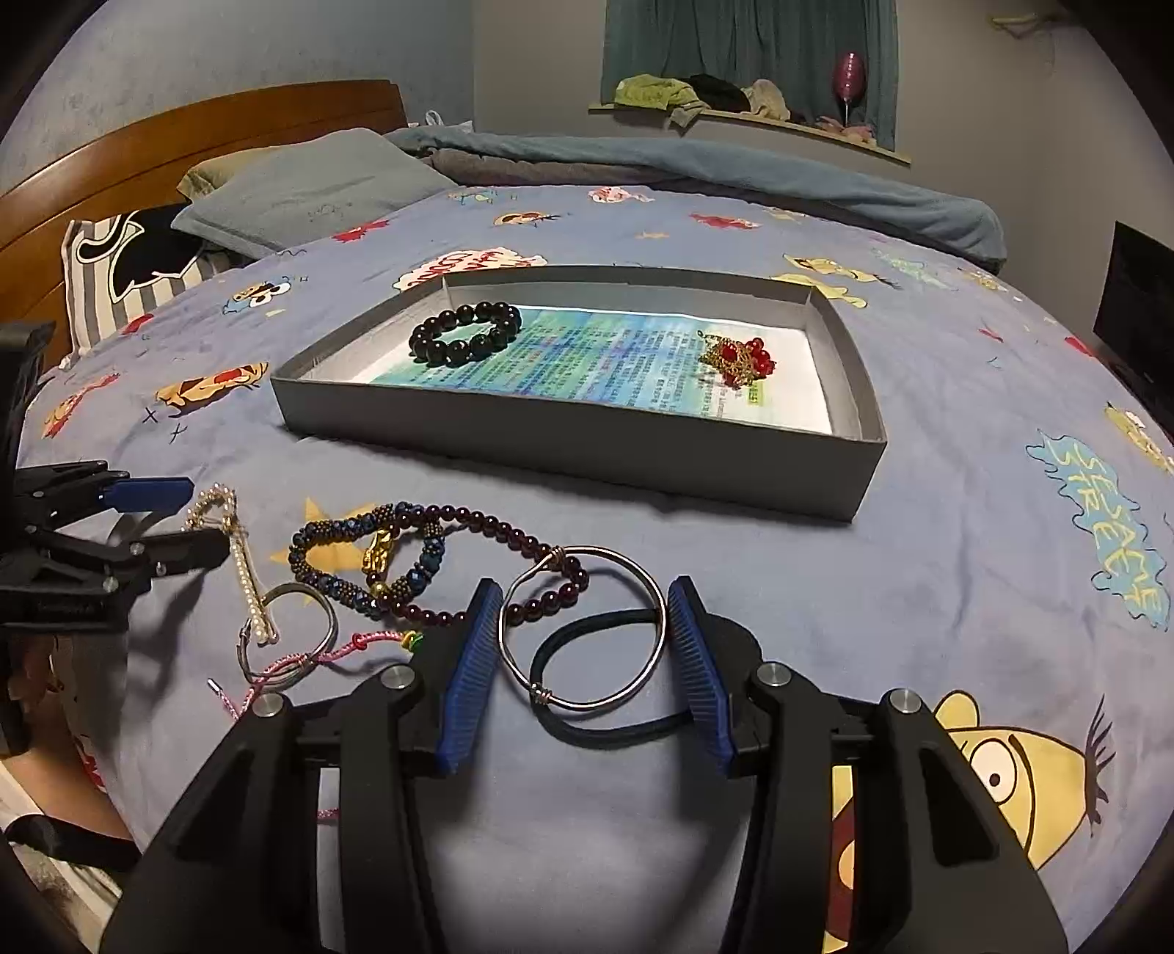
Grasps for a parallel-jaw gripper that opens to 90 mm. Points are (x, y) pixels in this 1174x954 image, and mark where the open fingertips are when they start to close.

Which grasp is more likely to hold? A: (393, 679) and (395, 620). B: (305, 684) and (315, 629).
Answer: A

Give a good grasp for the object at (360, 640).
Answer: [[376, 688], [384, 613]]

